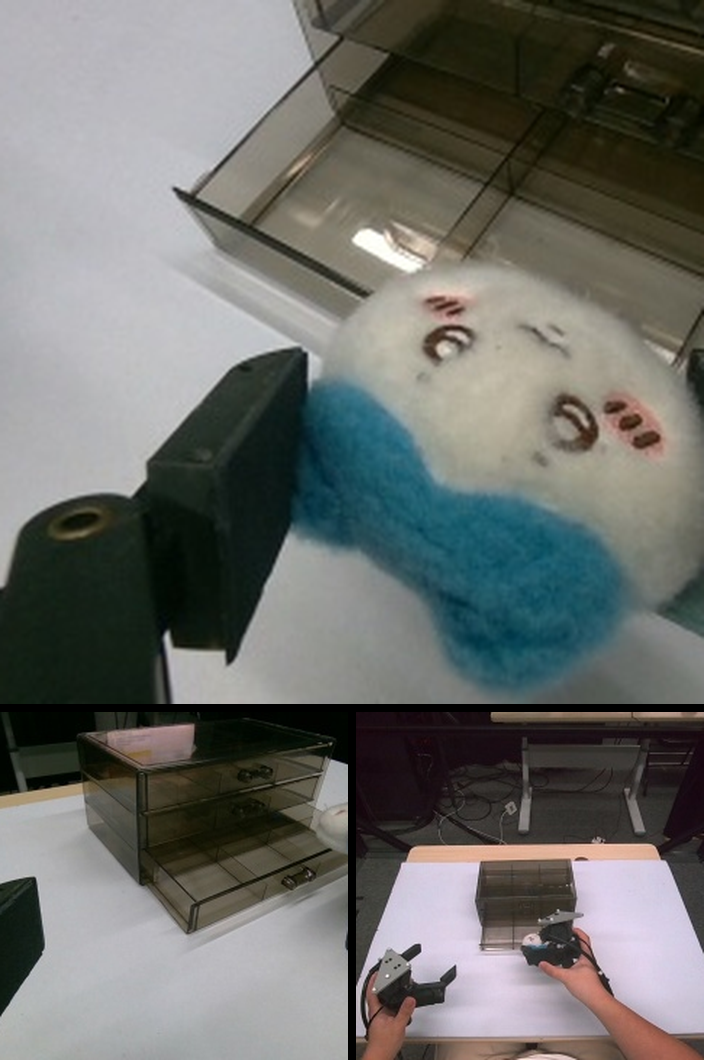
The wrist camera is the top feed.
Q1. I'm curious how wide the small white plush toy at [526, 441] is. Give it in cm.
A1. It's about 5.3 cm across.

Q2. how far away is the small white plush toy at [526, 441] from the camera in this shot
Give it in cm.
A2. Depth: 7.0 cm.

